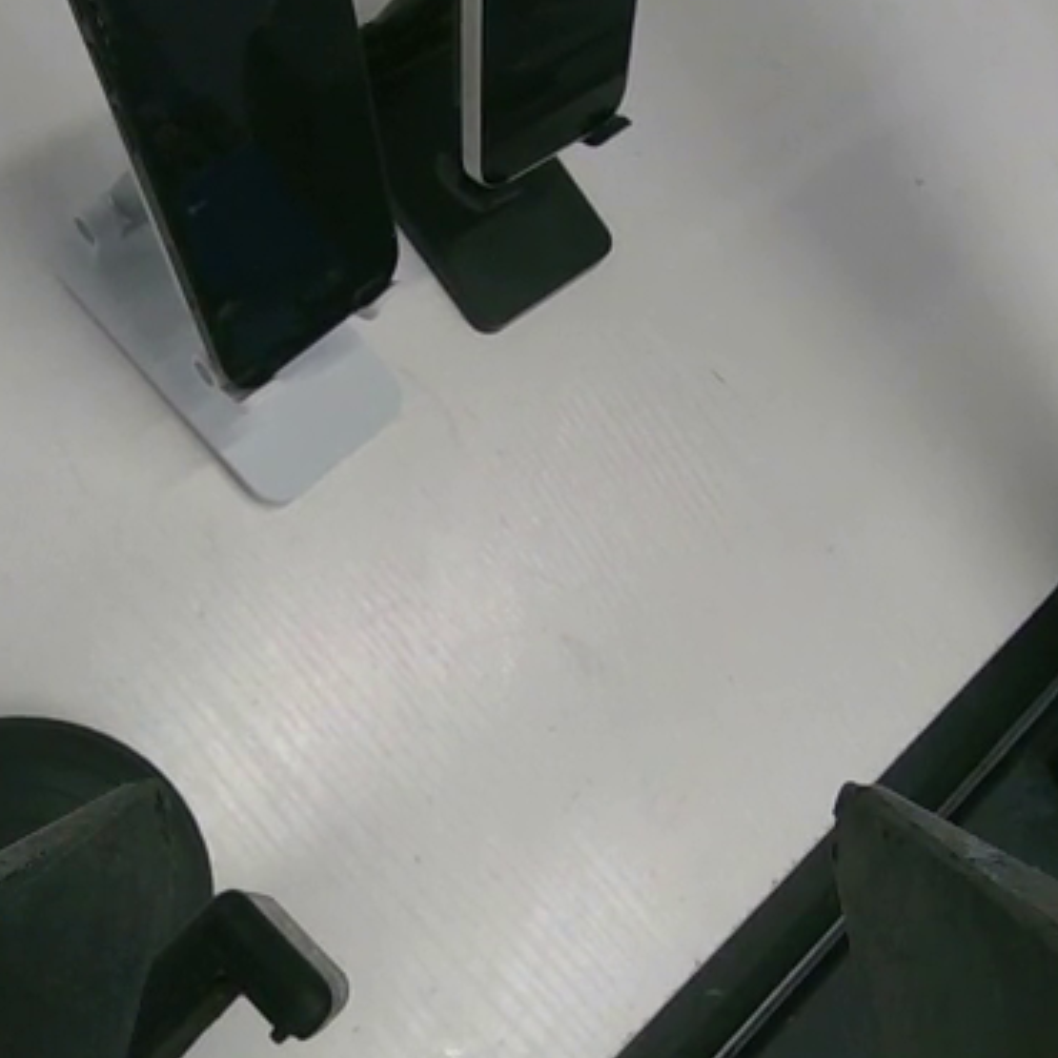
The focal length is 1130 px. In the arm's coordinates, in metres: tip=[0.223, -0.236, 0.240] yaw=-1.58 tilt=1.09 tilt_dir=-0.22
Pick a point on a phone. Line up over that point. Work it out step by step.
Phone: pixel (230, 75)
Going straight down, the gripper lands at: (236, 844)
Error right in the image ≈ -0.028 m
Error up in the image ≈ 0.180 m
Image right, in the arm's axes = (cos(yaw), sin(yaw)) = (cos(-1.58), sin(-1.58)) = (-0.009, -1.000)
Image up, in the arm's axes = (-sin(yaw), cos(yaw)) = (1.000, -0.009)
Move = error right * image right + error up * image up = -0.028 * (-0.009, -1.000) + 0.180 * (1.000, -0.009) = (0.180, 0.026) m
New position = tip + move = (0.223, -0.236) + (0.180, 0.026) = (0.403, -0.210) m
Distance to move = sqrt(0.180^2 + 0.026^2) = 0.182 m
Lined up to begin with (within 0.02 m)? 0.182 >= 0.02, so no
